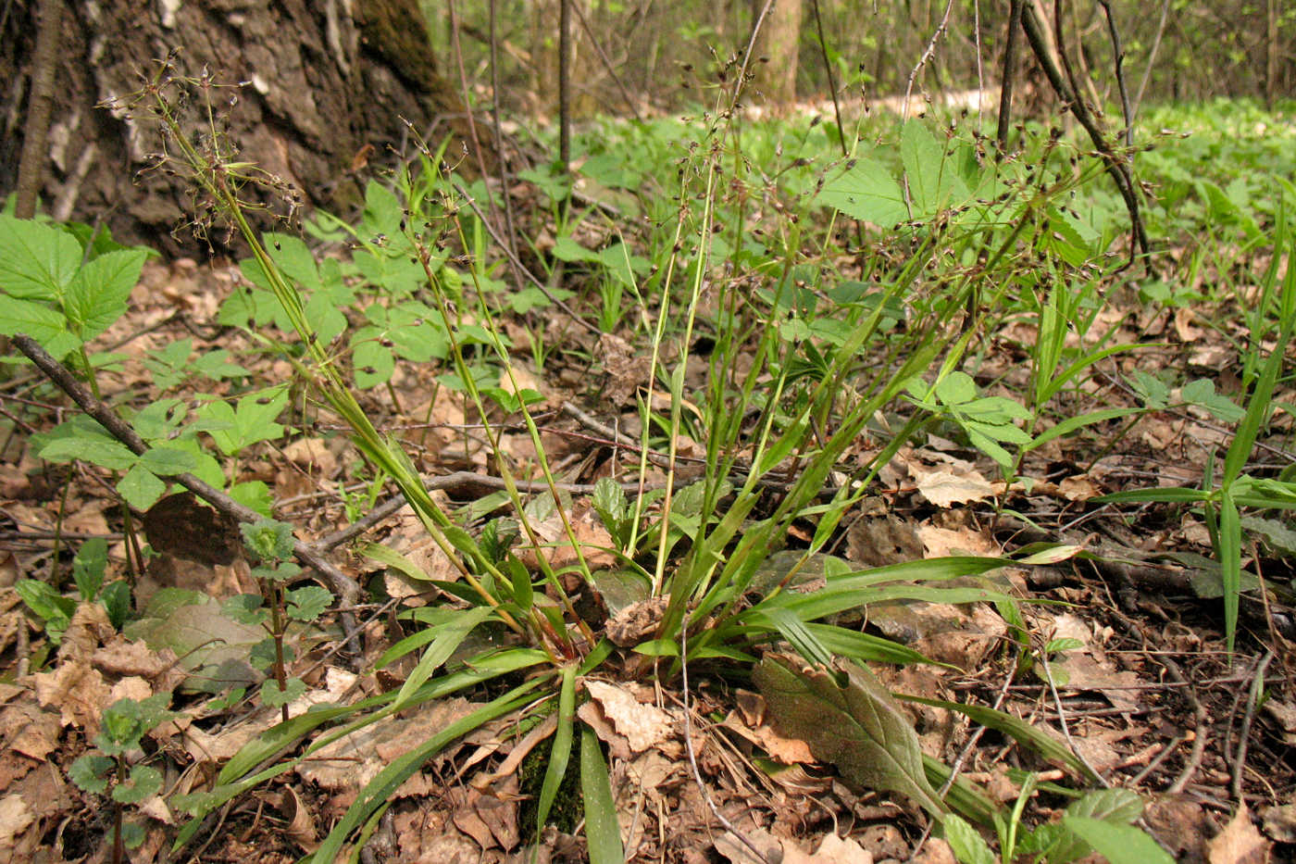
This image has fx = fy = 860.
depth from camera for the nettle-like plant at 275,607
About 33.5 cm
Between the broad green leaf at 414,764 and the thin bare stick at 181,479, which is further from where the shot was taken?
The thin bare stick
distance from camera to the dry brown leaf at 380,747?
About 34.7 cm
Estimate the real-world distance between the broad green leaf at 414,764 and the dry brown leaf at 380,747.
About 2.5 cm
